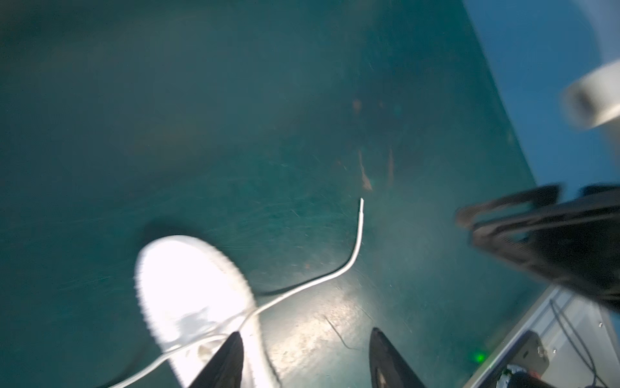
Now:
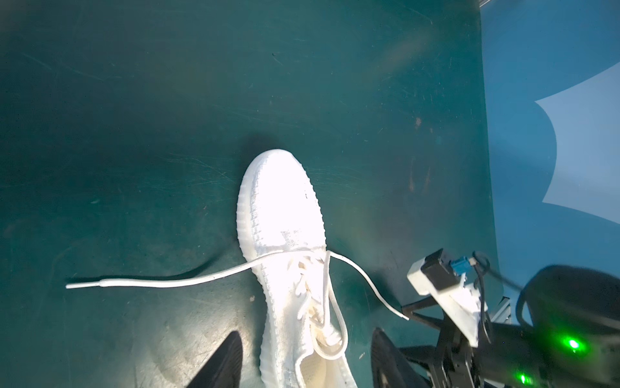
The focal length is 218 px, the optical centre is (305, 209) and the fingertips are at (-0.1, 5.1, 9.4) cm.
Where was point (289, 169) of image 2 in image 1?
[173, 255]
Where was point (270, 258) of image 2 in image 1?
[169, 355]
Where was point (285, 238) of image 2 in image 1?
[183, 328]
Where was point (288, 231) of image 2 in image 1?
[195, 313]
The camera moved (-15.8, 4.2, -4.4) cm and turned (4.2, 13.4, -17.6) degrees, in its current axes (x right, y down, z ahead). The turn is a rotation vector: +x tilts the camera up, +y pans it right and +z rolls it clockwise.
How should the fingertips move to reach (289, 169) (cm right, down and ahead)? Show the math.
Match in image 1: (173, 255)
Lens distortion: small
Corrected for the turn = (173, 255) rotated by (-4.2, -13.4, 17.6) degrees = (75, 222)
Shift in x = 75 − 289 = -214 px
Pixels from centre = 75 − 305 = -230 px
Depth = (focal length × move right − pixels from centre × move ahead) / shift = (218 × (-15.8) − (-230) × (-4.4)) / (-214) = (-3444.4 − 1012) / (-214) = -4456.4 / (-214) = 20.8 cm
Right of the camera ≈ -1.6 cm
Down from the camera ≈ -3.6 cm
From the fingertips = (right, down, depth) − fingertips = (-1.6, -3.6, 20.8) − (-0.1, 5.1, 9.4) = (-1.5, -8.7, 11.4) cm
Would the fingertips close on that exact spot? no
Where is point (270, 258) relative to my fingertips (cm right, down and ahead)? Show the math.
Match in image 1: (169, 355)
Lens distortion: small
Corrected for the turn = (169, 355) rotated by (-4.2, -13.4, 17.6) degrees = (16, 346)
Shift in x = 16 − 270 = -254 px
Pixels from centre = 16 − 305 = -289 px
Depth = (focal length × move right − pixels from centre × move ahead) / shift = (218 × (-15.8) − (-289) × (-4.4)) / (-254) = (-3444.4 − 1271.6) / (-254) = -4716 / (-254) = 18.6 cm
Right of the camera ≈ -3.0 cm
Down from the camera ≈ 3.9 cm
From the fingertips = (right, down, depth) − fingertips = (-3.0, 3.9, 18.6) − (-0.1, 5.1, 9.4) = (-2.9, -1.2, 9.2) cm
Would the fingertips close on that exact spot? no
